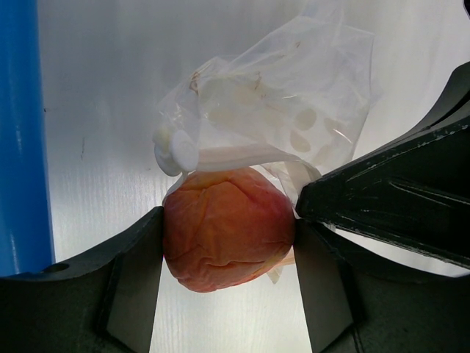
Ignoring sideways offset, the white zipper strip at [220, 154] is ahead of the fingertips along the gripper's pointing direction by 0.014 m.
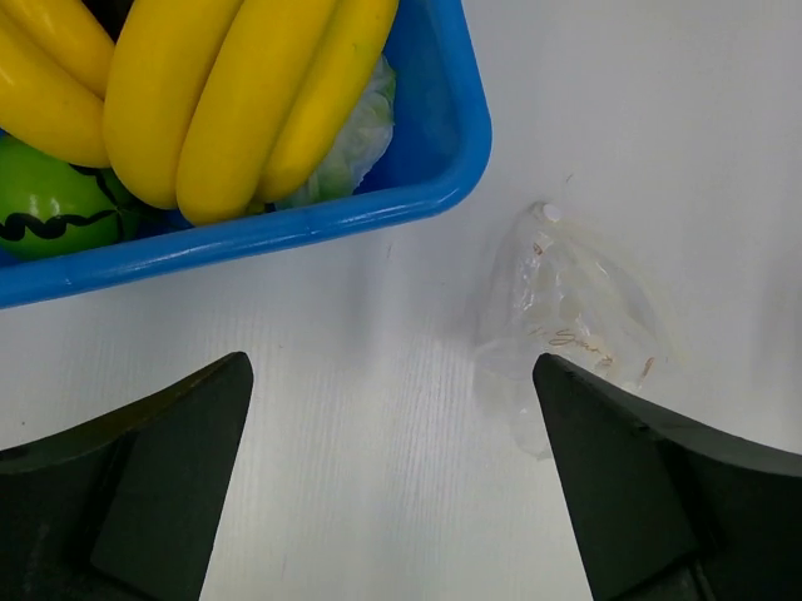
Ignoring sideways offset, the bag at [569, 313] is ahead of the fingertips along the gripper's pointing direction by 0.162 m.
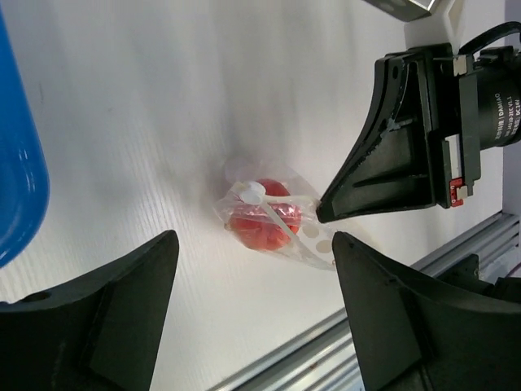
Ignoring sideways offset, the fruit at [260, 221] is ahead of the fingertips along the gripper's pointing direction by 0.072 m.
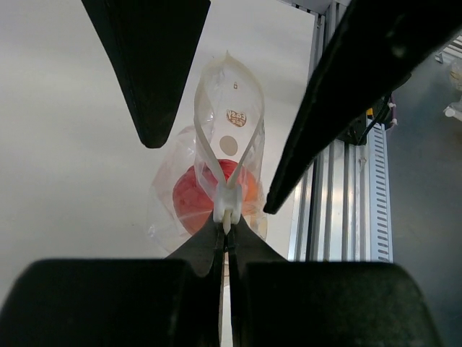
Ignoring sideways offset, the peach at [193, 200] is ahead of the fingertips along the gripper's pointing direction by 0.029 m.
